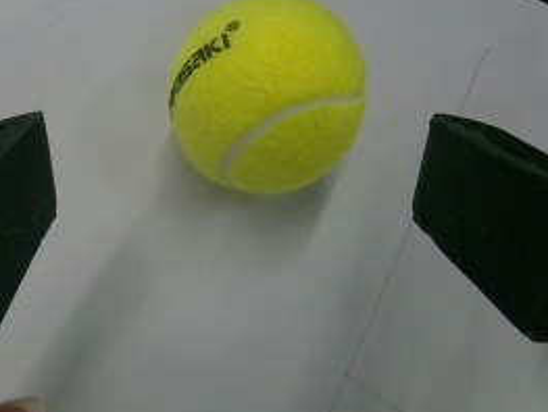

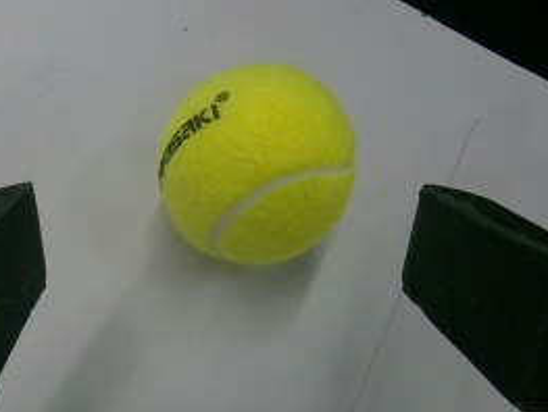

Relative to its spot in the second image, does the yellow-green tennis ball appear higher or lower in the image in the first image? Higher.
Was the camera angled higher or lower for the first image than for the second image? Lower.
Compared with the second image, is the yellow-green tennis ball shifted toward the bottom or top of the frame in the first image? Top.
